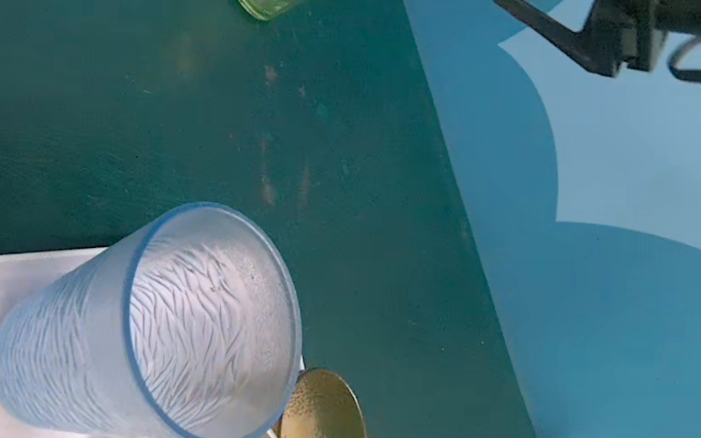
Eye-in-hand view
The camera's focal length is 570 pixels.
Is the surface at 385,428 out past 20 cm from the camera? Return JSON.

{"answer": true}

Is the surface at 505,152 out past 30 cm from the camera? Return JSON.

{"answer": true}

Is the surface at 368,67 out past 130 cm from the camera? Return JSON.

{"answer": false}

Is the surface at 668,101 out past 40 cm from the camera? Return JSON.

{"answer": true}

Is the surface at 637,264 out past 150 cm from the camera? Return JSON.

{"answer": false}

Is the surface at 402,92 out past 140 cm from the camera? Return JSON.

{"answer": false}

